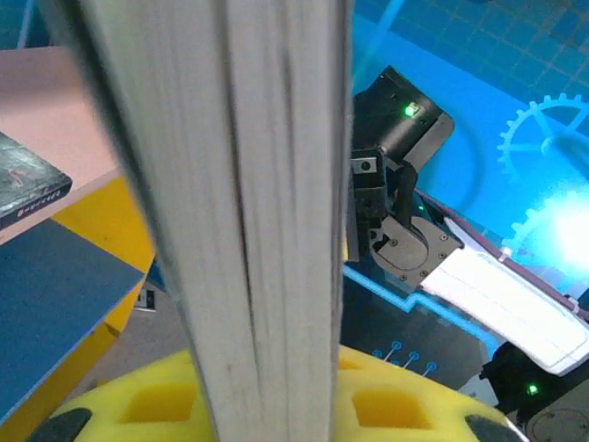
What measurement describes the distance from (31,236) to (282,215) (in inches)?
27.06

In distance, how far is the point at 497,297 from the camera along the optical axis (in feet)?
1.36

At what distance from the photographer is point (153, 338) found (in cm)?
76.7

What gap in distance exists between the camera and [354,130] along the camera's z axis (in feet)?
1.14

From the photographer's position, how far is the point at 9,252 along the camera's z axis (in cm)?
57.8

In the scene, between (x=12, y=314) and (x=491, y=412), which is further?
(x=12, y=314)

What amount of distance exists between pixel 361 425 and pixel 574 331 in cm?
44.2

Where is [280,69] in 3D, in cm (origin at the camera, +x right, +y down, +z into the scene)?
(-0.1, -1.3, 3.9)

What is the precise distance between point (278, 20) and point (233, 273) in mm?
24

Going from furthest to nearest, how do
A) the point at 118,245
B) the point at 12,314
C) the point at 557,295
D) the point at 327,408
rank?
1. the point at 118,245
2. the point at 12,314
3. the point at 557,295
4. the point at 327,408

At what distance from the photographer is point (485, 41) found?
0.64m

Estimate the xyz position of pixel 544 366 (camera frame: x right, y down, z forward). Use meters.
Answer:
(0.238, 0.138, 0.449)

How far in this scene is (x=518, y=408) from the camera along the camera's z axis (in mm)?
477

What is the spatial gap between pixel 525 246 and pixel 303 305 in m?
0.78

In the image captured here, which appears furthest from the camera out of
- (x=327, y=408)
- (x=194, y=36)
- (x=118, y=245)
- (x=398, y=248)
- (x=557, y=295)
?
(x=118, y=245)

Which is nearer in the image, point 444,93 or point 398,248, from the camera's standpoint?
point 398,248

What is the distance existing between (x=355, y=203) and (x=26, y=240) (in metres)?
0.52

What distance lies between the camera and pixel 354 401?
0.07 metres

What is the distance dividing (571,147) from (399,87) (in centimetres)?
46.3

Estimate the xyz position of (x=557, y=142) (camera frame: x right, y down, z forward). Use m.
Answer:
(0.382, -0.115, 0.667)

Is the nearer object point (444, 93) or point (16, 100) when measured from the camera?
point (16, 100)

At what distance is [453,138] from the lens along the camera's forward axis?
70.2cm

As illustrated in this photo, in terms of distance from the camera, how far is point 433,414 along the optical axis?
65 mm
